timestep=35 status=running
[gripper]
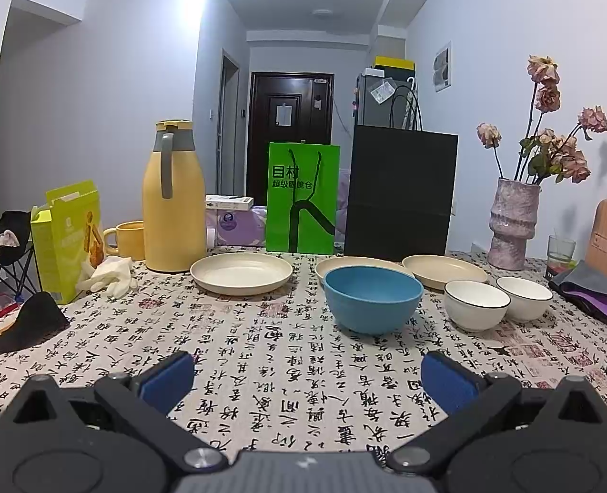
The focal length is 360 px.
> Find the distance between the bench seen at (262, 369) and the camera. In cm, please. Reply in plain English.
The bench seen at (262, 369) sits about 43.1 cm away.
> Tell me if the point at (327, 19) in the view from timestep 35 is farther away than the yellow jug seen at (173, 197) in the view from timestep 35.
yep
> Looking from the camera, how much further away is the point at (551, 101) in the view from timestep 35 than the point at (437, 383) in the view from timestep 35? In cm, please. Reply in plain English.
Close to 51.4 cm.
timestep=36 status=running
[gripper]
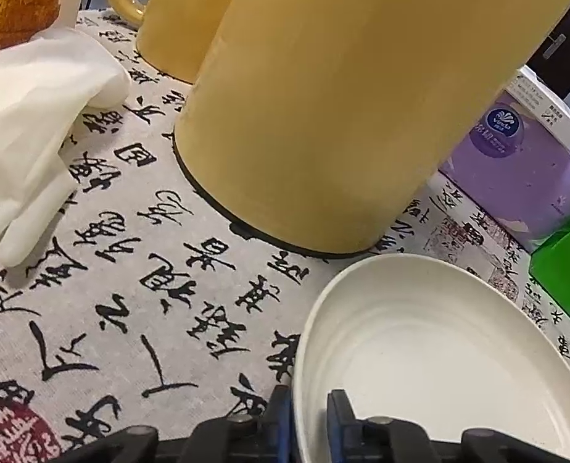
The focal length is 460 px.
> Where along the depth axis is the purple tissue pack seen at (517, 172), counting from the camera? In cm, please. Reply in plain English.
37.1 cm.
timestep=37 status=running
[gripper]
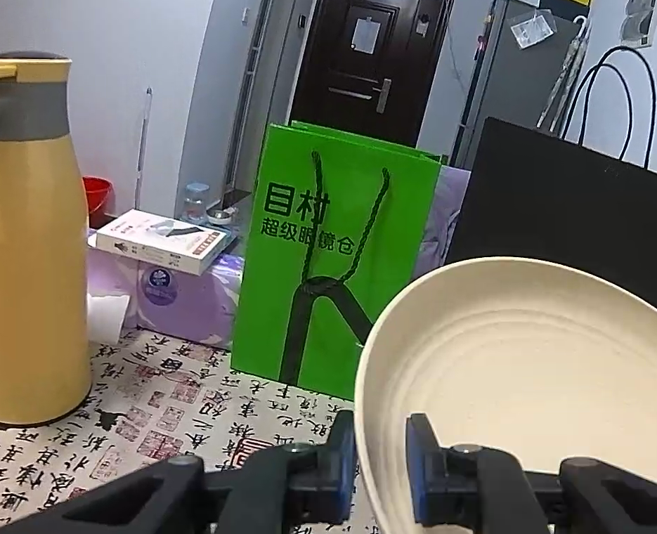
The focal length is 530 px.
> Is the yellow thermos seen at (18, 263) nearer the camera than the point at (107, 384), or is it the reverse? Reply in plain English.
Closer: the yellow thermos seen at (18, 263)
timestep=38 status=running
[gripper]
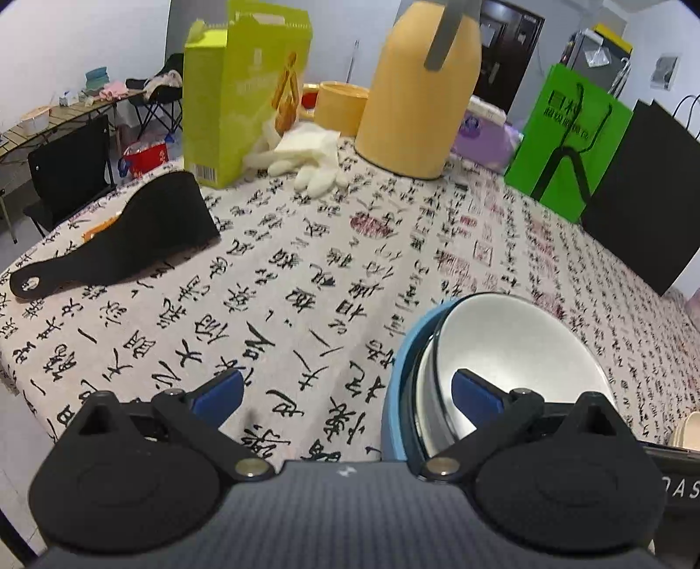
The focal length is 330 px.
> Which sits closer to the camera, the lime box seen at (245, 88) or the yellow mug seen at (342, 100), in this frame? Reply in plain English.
It's the lime box.
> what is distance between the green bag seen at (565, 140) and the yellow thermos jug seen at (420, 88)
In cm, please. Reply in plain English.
Just about 33.6 cm.
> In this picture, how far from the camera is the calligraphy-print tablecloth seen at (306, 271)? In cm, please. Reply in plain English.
Close to 27.1 cm.
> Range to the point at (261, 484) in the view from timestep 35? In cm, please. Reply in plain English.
Maybe 5.0 cm.
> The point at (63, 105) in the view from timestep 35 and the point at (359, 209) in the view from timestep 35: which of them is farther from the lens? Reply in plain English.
The farther one is the point at (63, 105) in the view from timestep 35.
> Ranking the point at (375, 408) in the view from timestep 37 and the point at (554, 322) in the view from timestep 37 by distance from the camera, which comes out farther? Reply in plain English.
the point at (554, 322) in the view from timestep 37
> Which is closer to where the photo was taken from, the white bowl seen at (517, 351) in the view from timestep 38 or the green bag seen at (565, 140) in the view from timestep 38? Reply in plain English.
The white bowl, by the look of it.
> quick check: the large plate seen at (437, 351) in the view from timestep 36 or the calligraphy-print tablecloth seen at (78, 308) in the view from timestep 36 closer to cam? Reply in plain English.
Looks like the calligraphy-print tablecloth.
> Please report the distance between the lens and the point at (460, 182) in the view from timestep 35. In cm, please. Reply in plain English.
218.3 cm from the camera.
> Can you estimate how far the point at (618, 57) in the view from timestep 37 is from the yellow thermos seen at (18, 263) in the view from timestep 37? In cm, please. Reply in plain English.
It comes to 266.4 cm.
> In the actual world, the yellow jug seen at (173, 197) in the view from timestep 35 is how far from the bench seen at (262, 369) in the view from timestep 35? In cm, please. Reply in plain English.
About 42.9 cm.
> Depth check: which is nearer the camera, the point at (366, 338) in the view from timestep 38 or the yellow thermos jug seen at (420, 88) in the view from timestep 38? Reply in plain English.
the point at (366, 338) in the view from timestep 38
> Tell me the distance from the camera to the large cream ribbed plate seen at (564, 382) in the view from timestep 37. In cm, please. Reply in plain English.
About 21.2 cm from the camera.
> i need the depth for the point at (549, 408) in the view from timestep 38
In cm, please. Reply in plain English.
Approximately 8.7 cm.
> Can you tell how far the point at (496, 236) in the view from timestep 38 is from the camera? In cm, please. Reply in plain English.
About 39.7 cm.
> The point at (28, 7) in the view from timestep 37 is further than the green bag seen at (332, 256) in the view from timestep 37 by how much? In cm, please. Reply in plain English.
208.2 cm farther.
